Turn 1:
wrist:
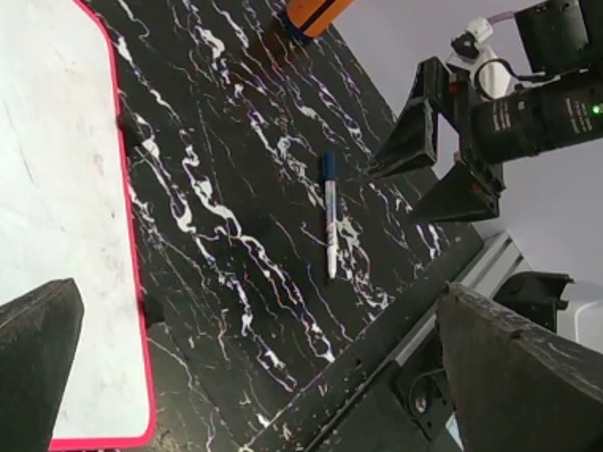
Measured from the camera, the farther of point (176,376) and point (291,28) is point (291,28).
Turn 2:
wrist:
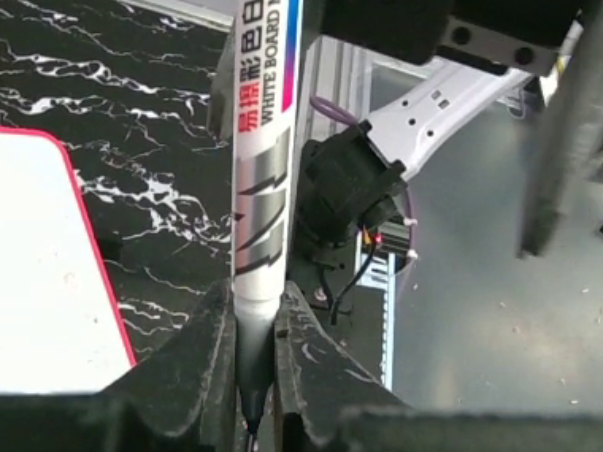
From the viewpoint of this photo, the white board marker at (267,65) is 10.0 cm away.
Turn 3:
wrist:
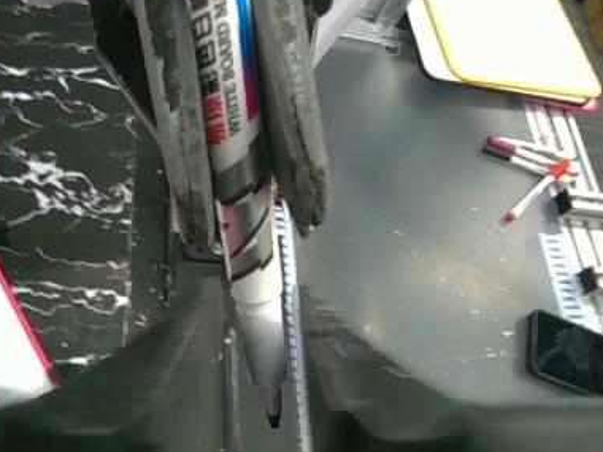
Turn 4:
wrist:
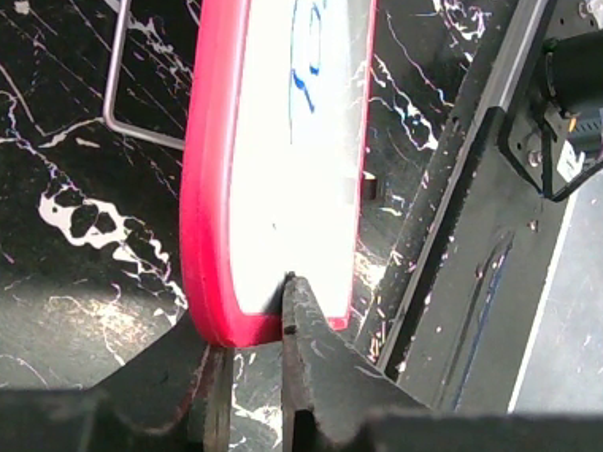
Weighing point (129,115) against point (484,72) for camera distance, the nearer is point (129,115).
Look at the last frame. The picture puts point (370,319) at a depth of 40.0 cm.
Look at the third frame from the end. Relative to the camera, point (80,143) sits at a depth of 62.6 cm.
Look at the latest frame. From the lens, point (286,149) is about 12.6 cm away.
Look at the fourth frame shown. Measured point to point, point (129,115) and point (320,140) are 15.6 cm apart.
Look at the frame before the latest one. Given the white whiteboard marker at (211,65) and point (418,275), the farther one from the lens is point (418,275).
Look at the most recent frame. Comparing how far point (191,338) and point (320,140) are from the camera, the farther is point (320,140).
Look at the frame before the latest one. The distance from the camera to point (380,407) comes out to 7.7 cm.
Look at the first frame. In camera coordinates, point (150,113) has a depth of 56.6 cm.
